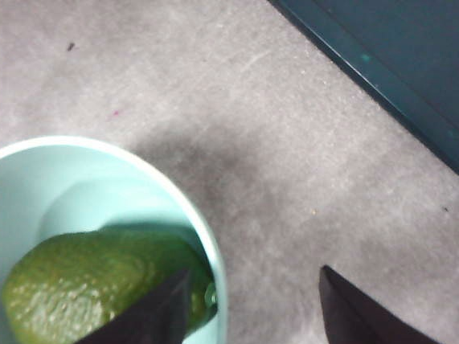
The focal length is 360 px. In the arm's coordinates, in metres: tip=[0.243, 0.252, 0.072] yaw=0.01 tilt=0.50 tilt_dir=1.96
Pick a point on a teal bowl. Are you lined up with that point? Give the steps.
Teal bowl: pixel (56, 185)
Spot straight below the gripper: (274, 263)
Offset right in the image ≈ -0.088 m
Offset up in the image ≈ 0.033 m
Image right, in the arm's axes = (cos(yaw), sin(yaw)) = (cos(0.01), sin(0.01)) = (1.000, 0.010)
Image up, in the arm's axes = (-sin(yaw), cos(yaw)) = (-0.010, 1.000)
Move = offset right × image right + offset up × image up = -0.088 × (1.000, 0.010) + 0.033 × (-0.010, 1.000) = (-0.088, 0.032) m
Goal = tip + move = (0.243, 0.252) + (-0.088, 0.032) = (0.155, 0.284) m
Distance to move = √((-0.088)² + 0.032²) = 0.094 m
Lined up (within 0.02 m)? 0.094 ≥ 0.02, so no
